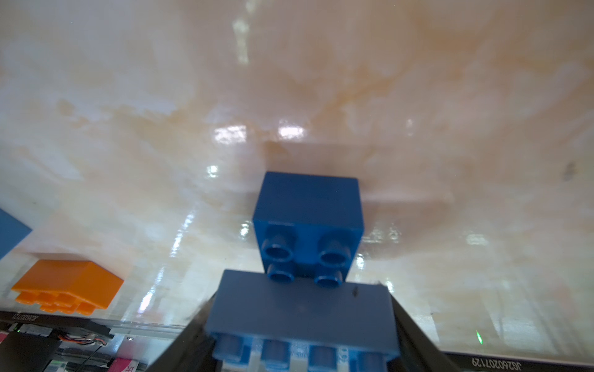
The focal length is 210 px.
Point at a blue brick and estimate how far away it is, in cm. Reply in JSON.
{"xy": [324, 198], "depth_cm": 5.9}
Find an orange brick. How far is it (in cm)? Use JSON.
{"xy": [69, 287], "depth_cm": 12.0}
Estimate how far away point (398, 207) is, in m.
0.072
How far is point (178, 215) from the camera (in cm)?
8.5
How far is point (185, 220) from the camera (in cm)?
8.8
